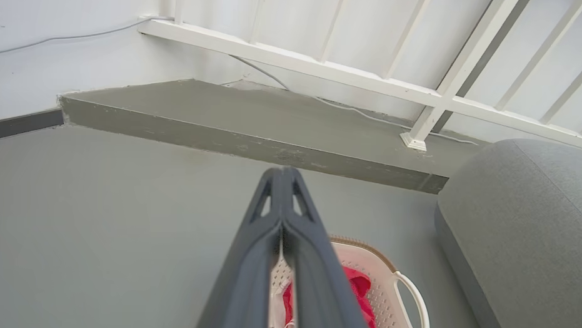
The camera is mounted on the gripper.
The distance between the lens and the point at (158,227) is 60.2 centimetres.
Going straight from the point at (441,69) to the point at (89,157) covers 118.7 centimetres.
Looking through the camera, the point at (490,225) is about 60.7 centimetres away.
Of the point at (89,157) and the point at (529,30), the lower depth value goes to the point at (89,157).
Looking through the camera, the point at (42,315) is about 42.7 centimetres away.
Along the camera's viewing axis, the point at (441,69) is 116.2 centimetres out.
